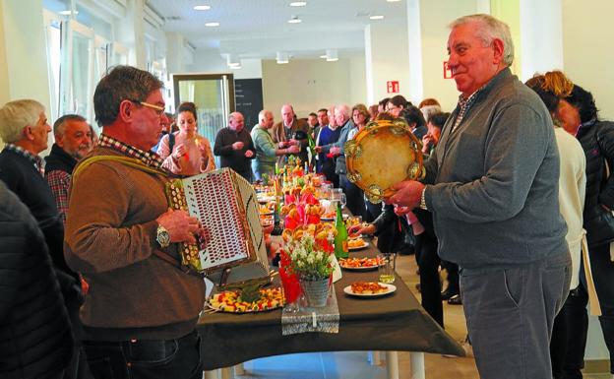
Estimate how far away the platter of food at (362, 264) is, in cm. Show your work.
Edge pixels: (338, 263), (381, 263)
Physical size ≈ 20.5 cm
Apparent size = 381 − 338 = 43 px
Focal length ≈ 690 px
Distance from the camera = focal length × physical size / apparent size = 690 × 20.5 / 43 = 329.0 cm
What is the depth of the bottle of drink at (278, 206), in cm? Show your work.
Edge pixels: (277, 176), (275, 235)
Physical size ≈ 41.2 cm
Apparent size = √((277 − 275)² + (235 − 176)²) = 59 px
Distance from the camera = focal length × physical size / apparent size = 690 × 41.2 / 59 = 481.8 cm
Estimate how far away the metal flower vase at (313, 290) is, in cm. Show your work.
Edge pixels: (300, 283), (330, 283)
Physical size ≈ 11.7 cm
Apparent size = 330 − 300 = 30 px
Distance from the camera = focal length × physical size / apparent size = 690 × 11.7 / 30 = 269.1 cm
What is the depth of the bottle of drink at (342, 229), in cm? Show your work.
Edge pixels: (339, 201), (340, 258)
Physical size ≈ 29.7 cm
Apparent size = √((340 − 339)² + (258 − 201)²) = 57 px
Distance from the camera = focal length × physical size / apparent size = 690 × 29.7 / 57 = 359.5 cm
